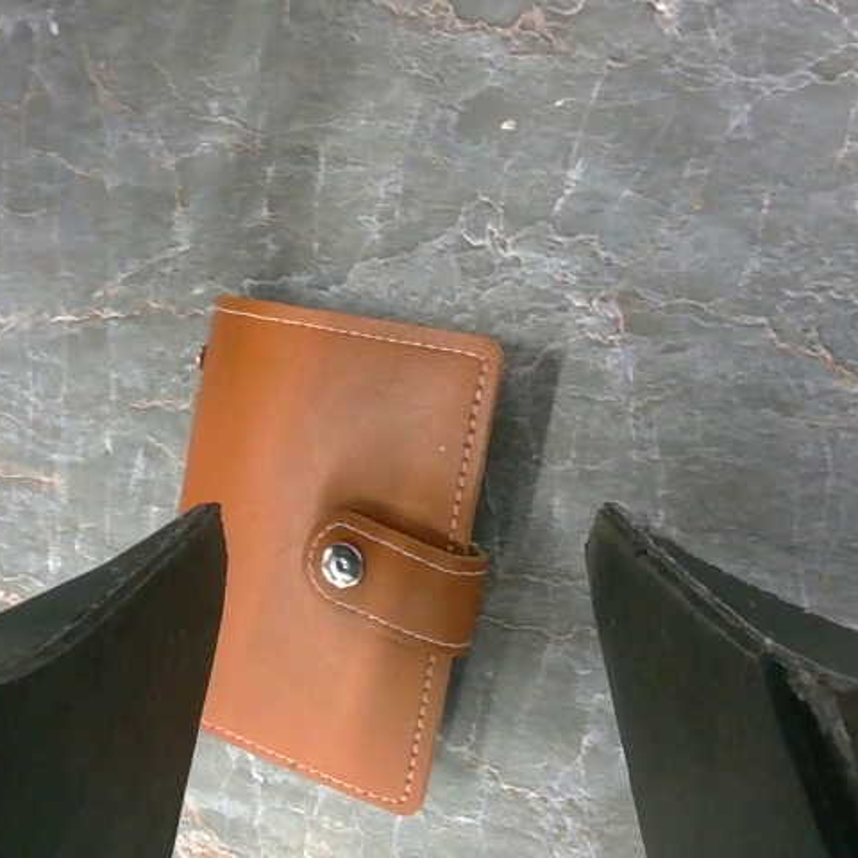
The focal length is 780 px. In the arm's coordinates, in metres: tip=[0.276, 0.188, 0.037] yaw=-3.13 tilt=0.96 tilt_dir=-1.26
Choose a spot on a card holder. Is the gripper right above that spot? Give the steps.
Card holder: pixel (347, 401)
Going straight down, the gripper lands at: (427, 513)
Gap right in the image: about -0.019 m
Gap up in the image: about 0.024 m
Image right, in the arm's axes = (cos(yaw), sin(yaw)) = (cos(-3.13), sin(-3.13)) = (-1.000, -0.012)
Image up, in the arm's axes = (-sin(yaw), cos(yaw)) = (0.012, -1.000)
Move = gap right * image right + gap up * image up = -0.019 * (-1.000, -0.012) + 0.024 * (0.012, -1.000) = (0.019, -0.024) m
Goal = tip + move = (0.276, 0.188) + (0.019, -0.024) = (0.295, 0.164) m
Length of the move = sqrt(0.019^2 + (-0.024)^2) = 0.031 m
Lined up (within 0.02 m)? 0.031 >= 0.02, so no
